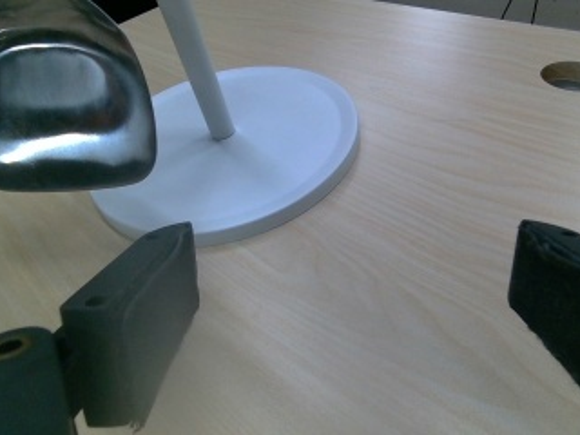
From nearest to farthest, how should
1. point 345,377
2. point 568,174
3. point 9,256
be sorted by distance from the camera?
point 345,377 < point 568,174 < point 9,256

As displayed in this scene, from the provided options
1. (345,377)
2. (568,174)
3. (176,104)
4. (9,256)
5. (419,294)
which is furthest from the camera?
(176,104)

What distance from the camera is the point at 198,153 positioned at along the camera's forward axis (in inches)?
11.71

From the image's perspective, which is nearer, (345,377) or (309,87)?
(345,377)

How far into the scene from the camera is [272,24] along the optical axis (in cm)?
47.3

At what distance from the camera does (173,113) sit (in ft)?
1.128

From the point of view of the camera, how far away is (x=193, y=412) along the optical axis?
0.179m

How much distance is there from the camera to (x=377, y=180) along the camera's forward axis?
10.17 inches

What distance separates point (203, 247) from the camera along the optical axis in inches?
9.65

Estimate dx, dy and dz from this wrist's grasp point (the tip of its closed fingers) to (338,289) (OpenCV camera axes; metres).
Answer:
(0.009, 0.031, 0.096)

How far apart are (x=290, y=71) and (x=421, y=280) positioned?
23.7 centimetres

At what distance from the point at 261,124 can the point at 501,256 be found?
0.195 m

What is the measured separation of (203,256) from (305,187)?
0.245 ft

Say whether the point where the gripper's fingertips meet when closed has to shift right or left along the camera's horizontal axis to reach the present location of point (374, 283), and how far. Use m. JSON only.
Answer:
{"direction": "right", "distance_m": 0.028}

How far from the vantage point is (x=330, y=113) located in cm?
30.1

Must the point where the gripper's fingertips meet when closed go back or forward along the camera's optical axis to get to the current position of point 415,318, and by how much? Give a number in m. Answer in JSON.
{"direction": "forward", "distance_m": 0.077}

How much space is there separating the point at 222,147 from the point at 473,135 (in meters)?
0.183

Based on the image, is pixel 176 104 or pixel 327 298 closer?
pixel 327 298

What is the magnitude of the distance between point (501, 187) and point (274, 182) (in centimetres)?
14.3

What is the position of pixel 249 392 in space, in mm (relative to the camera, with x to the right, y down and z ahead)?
(-18, 79, 180)

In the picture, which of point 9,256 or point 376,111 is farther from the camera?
point 376,111

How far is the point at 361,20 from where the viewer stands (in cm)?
43.9

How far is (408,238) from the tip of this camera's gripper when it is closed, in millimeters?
121

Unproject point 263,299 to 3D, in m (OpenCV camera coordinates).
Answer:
(-0.013, 0.044, 0.211)

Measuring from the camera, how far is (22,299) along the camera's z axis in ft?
0.798

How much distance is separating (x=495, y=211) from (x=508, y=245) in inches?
1.02

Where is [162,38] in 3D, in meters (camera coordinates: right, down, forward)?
(-0.156, -0.221, 0.496)
